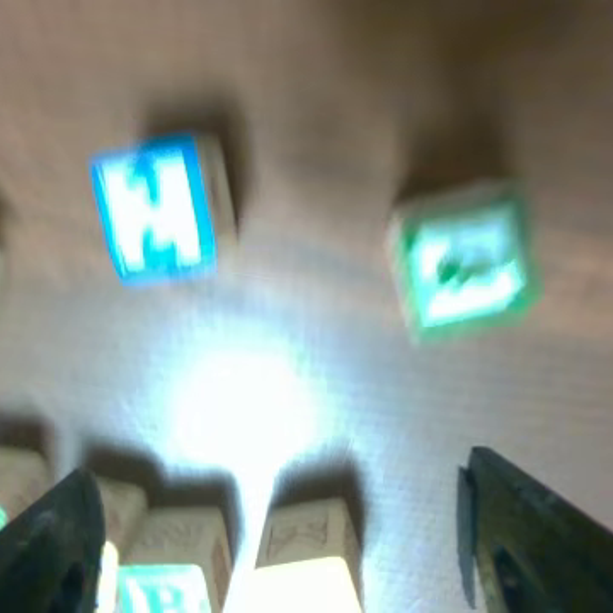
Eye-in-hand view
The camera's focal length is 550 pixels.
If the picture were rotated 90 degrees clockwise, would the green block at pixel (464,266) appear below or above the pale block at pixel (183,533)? below
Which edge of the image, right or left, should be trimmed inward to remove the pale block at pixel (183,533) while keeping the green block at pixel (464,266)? left
